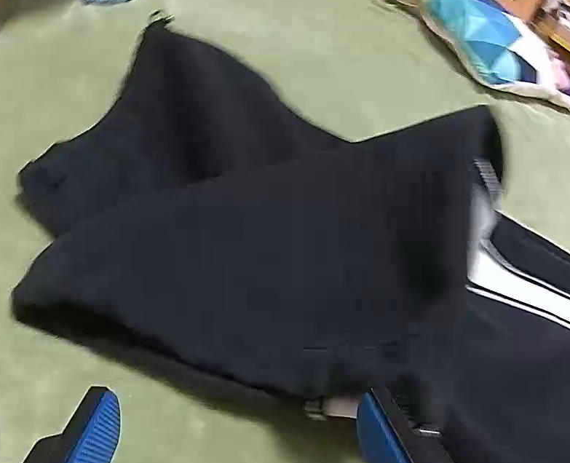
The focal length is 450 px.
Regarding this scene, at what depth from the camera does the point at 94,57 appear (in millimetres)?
362

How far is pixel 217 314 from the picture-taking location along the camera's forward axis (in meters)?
0.178

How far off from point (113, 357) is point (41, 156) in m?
0.132

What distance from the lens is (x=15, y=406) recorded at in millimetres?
156

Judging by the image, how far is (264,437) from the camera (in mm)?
188

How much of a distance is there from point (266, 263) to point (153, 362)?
7.1cm

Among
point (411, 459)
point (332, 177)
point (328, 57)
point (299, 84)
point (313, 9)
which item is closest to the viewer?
point (411, 459)

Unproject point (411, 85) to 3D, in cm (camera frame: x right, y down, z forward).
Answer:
(15.9, -18.3, 52.2)

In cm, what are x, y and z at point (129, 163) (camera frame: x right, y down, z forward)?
(-9.2, -4.2, 25.5)

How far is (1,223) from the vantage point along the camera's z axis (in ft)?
0.712

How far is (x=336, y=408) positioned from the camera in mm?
158

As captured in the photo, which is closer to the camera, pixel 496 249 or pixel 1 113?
pixel 1 113

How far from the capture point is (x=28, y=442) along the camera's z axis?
148 mm

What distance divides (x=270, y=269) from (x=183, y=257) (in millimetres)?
37

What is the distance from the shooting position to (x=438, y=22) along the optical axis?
67.2cm

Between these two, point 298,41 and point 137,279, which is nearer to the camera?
point 137,279

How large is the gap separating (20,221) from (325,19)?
52.3cm

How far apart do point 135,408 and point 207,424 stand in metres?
0.033

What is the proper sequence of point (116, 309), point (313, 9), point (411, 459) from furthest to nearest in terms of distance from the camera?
point (313, 9) > point (116, 309) > point (411, 459)

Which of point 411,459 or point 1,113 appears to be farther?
point 1,113

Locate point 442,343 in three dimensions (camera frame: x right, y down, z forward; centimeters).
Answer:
(6.5, 4.4, 17.2)

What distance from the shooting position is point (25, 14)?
38.6 cm

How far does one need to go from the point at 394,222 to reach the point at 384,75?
1.228 ft
